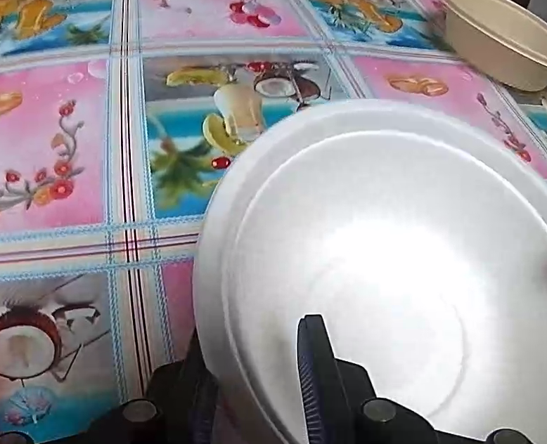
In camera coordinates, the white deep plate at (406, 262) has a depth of 17.2cm.
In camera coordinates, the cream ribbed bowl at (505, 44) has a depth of 27.6cm.
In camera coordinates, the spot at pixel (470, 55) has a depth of 32.0cm.
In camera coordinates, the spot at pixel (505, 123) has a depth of 29.0cm.
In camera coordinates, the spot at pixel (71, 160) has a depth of 19.6cm.
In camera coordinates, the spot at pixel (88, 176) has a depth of 19.2cm.
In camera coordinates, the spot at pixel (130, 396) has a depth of 13.8cm.
